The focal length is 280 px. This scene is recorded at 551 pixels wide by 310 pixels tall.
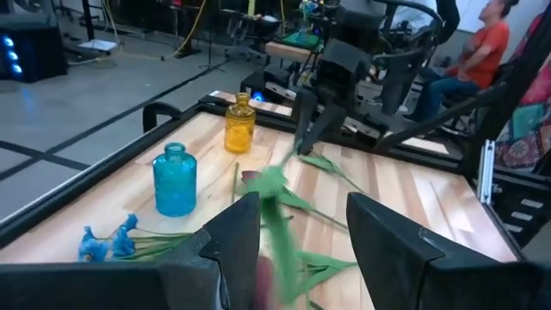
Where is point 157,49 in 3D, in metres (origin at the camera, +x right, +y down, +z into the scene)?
(-2.036, -1.831, 4.682)

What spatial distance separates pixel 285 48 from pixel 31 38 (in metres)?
2.630

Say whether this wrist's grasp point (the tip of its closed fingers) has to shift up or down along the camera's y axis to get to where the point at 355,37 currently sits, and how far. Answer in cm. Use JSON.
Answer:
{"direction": "up", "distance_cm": 17.8}

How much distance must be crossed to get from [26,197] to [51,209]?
62.00 inches

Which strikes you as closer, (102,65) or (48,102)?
(48,102)

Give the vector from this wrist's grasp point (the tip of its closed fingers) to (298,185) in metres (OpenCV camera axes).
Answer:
(0.030, 0.037, 0.454)

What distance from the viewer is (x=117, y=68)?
11.967ft

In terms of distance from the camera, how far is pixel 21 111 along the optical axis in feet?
7.645

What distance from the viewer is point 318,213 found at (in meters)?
0.497

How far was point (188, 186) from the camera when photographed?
423mm

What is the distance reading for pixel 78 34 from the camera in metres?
4.022

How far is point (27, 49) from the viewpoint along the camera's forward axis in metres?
2.727

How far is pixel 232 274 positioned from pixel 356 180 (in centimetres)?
57.9

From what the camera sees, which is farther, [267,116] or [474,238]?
[267,116]

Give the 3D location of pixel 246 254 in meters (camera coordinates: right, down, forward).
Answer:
(-0.009, 0.029, 0.082)

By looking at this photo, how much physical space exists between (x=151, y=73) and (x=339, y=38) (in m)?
3.870

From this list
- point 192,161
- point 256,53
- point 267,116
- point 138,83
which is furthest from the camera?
point 256,53

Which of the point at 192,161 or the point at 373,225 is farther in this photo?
the point at 192,161

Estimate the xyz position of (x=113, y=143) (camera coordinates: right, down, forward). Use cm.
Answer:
(-128.4, -11.2, 215.2)

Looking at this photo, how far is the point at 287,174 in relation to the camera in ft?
1.941

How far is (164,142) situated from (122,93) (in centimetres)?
285.1

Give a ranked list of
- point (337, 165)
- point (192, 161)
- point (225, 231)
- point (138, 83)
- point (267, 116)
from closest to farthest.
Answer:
point (225, 231)
point (192, 161)
point (337, 165)
point (267, 116)
point (138, 83)

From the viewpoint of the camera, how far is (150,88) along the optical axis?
324.4 centimetres

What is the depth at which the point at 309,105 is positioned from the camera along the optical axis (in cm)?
36.4

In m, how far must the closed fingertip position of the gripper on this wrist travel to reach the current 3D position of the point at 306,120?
0.259

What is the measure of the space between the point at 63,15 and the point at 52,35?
1782 mm

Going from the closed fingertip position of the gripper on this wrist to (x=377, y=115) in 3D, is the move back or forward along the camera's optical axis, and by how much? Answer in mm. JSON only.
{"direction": "forward", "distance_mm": 251}
